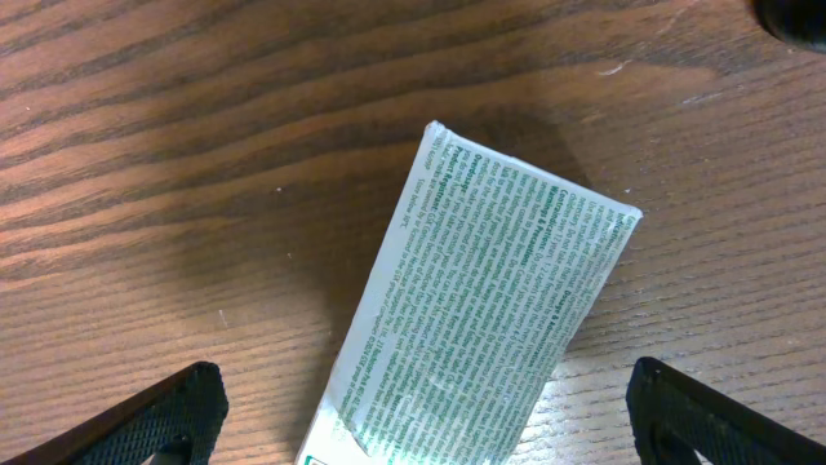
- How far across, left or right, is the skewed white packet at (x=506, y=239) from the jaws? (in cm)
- Should be 2.0cm to the right.
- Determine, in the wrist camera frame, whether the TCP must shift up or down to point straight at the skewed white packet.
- Go up to aim at the skewed white packet.
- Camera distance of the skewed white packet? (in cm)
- About 9.1cm.
